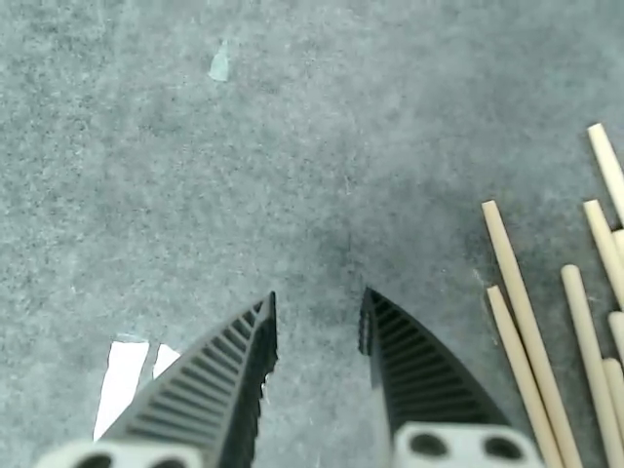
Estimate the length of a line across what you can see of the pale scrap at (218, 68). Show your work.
True span ≈ 1.3 cm
Edges: (218, 47), (218, 81)
Span in pixels = 81 − 47 = 34 px
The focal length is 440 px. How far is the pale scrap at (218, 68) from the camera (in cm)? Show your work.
Distance from the camera = focal length × true span / span in pixels = 440 × 1.3 / 34 = 16.8 cm
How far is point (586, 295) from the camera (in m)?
0.16
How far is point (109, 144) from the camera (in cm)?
17.2
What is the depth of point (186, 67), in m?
0.17
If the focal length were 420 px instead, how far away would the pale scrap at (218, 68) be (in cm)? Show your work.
Distance from the camera = focal length × true span / span in pixels = 420 × 1.3 / 34 = 16.1 cm
